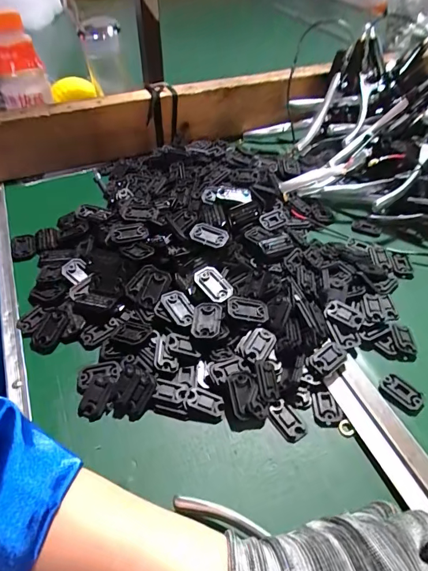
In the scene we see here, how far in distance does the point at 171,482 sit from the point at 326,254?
0.967 ft

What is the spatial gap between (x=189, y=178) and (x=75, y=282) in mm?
212

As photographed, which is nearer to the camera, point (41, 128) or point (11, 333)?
point (11, 333)

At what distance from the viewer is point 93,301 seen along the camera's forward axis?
40.6cm

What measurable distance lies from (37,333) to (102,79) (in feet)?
1.565

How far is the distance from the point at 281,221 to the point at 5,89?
428 millimetres

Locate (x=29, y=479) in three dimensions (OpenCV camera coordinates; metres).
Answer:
(-0.108, 0.114, 0.231)

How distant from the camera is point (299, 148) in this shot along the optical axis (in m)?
0.614

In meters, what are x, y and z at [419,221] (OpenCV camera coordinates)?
(0.274, -0.086, 0.526)

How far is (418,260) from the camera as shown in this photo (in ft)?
1.560

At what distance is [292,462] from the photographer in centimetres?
31.8

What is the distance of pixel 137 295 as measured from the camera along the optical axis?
408 millimetres

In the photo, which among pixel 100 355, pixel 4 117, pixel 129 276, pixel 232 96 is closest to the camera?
pixel 100 355

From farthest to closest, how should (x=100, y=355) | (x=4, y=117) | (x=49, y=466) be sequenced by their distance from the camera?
(x=4, y=117) → (x=100, y=355) → (x=49, y=466)

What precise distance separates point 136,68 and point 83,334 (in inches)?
18.82

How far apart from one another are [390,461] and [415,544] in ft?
0.317

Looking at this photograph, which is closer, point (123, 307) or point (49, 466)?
point (49, 466)

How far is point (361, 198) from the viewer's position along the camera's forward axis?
52.9cm

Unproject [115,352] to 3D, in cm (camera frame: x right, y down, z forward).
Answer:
(-9.3, 6.4, 37.4)

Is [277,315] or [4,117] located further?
[4,117]

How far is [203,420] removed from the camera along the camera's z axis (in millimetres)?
338

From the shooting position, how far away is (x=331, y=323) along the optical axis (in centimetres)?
39.2

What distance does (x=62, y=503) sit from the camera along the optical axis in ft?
0.741
